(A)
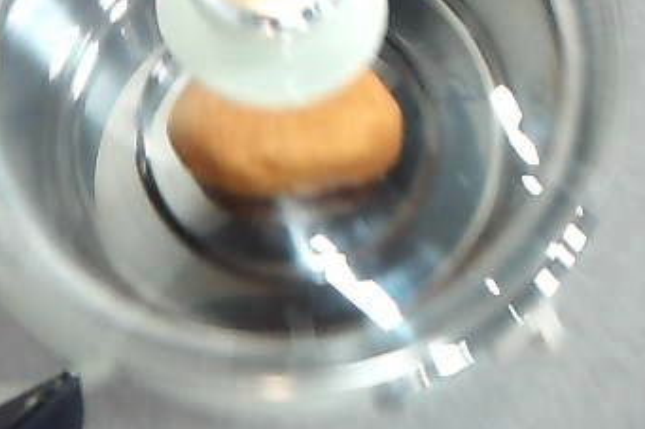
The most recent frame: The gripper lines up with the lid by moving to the right.
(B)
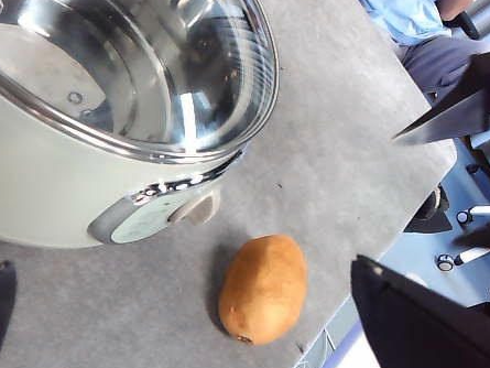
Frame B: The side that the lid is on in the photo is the left.
